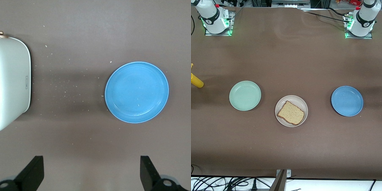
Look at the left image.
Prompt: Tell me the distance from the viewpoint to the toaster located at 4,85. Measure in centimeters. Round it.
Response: 37cm

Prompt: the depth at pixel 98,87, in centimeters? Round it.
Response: 52cm

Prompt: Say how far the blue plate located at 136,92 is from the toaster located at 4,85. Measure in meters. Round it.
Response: 0.37m

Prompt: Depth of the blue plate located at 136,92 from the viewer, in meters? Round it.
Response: 0.52m

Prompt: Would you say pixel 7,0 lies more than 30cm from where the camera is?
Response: Yes

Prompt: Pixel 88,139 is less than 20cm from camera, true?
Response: No

